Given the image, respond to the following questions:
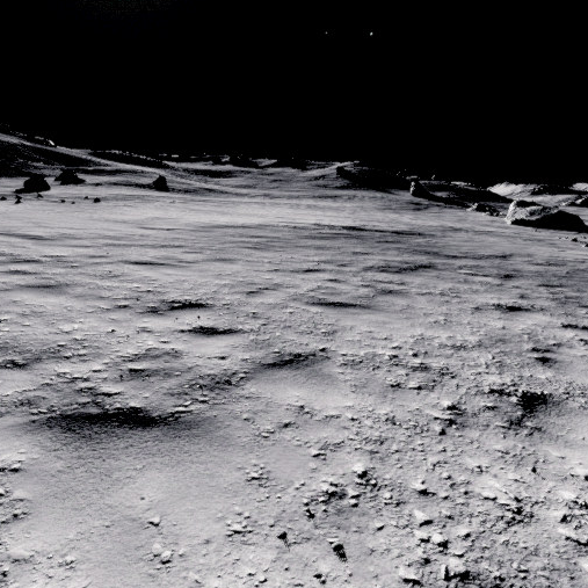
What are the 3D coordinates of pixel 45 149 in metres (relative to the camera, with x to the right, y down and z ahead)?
(-41.44, -24.16, 60.47)

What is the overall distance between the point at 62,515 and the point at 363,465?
5.36 feet

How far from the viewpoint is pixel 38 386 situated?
2.73 meters

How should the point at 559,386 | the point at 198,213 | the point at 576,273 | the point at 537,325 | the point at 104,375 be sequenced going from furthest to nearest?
the point at 198,213
the point at 576,273
the point at 537,325
the point at 559,386
the point at 104,375

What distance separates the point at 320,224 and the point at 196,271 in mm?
13997

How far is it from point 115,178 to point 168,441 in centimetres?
5411

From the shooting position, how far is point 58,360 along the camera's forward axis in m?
3.19

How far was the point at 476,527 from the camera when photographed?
6.31 ft

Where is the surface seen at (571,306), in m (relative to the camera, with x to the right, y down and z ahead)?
(5.53, 0.26, 7.66)

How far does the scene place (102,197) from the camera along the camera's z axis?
88.2 ft

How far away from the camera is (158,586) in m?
1.43

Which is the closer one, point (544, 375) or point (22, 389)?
point (22, 389)

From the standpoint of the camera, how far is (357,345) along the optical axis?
4.37m

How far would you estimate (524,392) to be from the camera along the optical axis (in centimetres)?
359

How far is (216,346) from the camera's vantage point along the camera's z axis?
3.90 meters

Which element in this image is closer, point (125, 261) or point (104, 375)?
point (104, 375)

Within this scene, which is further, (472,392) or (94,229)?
(94,229)

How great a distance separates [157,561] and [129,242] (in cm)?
986

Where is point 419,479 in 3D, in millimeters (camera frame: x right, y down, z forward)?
(742, 1107, 2233)

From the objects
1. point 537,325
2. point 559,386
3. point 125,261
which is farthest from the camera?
point 125,261

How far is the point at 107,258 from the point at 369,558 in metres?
7.94

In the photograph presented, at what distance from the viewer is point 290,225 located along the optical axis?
18.8 m

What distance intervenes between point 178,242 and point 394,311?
7354 millimetres
